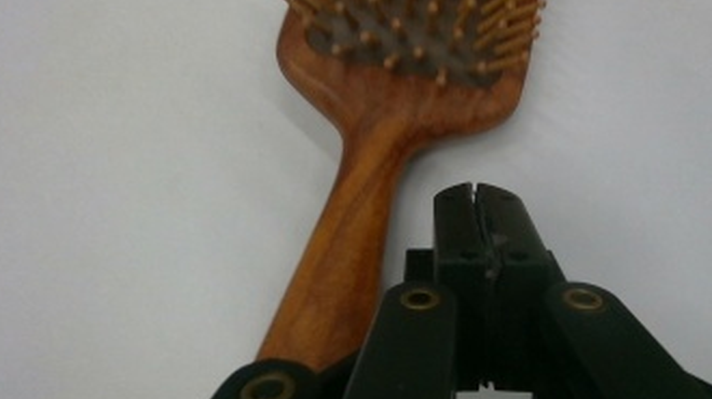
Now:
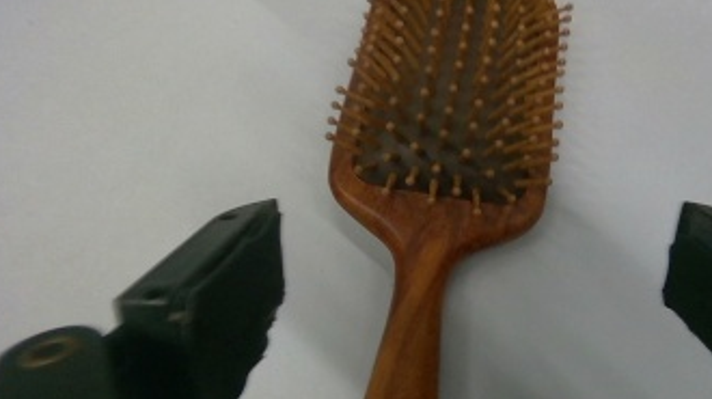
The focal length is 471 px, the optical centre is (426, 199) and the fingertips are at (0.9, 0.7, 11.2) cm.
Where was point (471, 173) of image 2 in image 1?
[439, 52]
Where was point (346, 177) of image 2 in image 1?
[295, 46]
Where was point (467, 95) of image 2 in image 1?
out of view
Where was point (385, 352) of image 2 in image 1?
[319, 233]
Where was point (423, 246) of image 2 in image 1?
[377, 124]
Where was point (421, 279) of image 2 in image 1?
[371, 157]
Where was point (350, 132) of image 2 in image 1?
out of view
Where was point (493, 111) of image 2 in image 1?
out of view
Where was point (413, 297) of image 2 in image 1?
[360, 175]
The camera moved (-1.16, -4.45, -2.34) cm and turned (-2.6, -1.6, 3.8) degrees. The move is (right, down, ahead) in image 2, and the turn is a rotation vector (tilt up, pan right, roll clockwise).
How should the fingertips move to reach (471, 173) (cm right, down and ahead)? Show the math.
Same point in image 1: (439, 52)
Lens distortion: small
Without the rotation = (439, 52) rotated by (2.6, 1.6, -3.8) degrees = (442, 27)
Shift in y = 27 − 173 = -146 px
Pixels from centre = 27 − 199 = -172 px
Depth = (focal length × move down − pixels from centre × move ahead) / shift = (471 × (-4.45) − (-172) × (-2.34)) / (-146) = (-2095.95 − 402.48) / (-146) = -2498.43 / (-146) = 17.1 cm
Right of the camera = (x − centre x) × depth / focal length = (471 − 426) × 17.1 / 471 = 1.6 cm
Down from the camera = (y − centre y) × depth / focal length = (173 − 199) × 17.1 / 471 = -0.9 cm
Offset = (right, down, depth) − fingertips = (1.6, -0.9, 17.1) − (0.9, 0.7, 11.2) = (0.7, -1.6, 5.9) cm
Would the fingertips close on that exact spot? no
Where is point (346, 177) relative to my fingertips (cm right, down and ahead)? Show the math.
Same point in image 1: (295, 46)
Lens distortion: small
Without the rotation = (295, 46) rotated by (2.6, 1.6, -3.8) degrees = (297, 32)
Shift in y = 32 − 177 = -145 px
Pixels from centre = 32 − 199 = -167 px
Depth = (focal length × move down − pixels from centre × move ahead) / shift = (471 × (-4.45) − (-167) × (-2.34)) / (-145) = (-2095.95 − 390.78) / (-145) = -2486.73 / (-145) = 17.1 cm
Right of the camera = (x − centre x) × depth / focal length = (346 − 426) × 17.1 / 471 = -2.9 cm
Down from the camera = (y − centre y) × depth / focal length = (177 − 199) × 17.1 / 471 = -0.8 cm
Offset = (right, down, depth) − fingertips = (-2.9, -0.8, 17.1) − (0.9, 0.7, 11.2) = (-3.8, -1.5, 5.9) cm
Would the fingertips close on that exact spot? no
